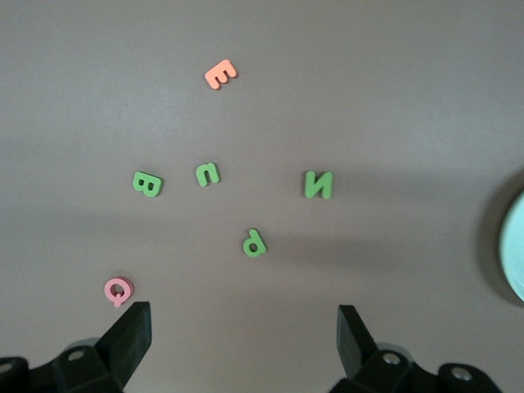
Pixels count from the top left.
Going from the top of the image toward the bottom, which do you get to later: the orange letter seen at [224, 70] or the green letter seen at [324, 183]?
the green letter

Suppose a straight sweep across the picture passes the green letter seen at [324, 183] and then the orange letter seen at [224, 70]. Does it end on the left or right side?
left

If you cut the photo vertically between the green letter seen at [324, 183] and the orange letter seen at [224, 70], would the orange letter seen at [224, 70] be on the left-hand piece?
yes

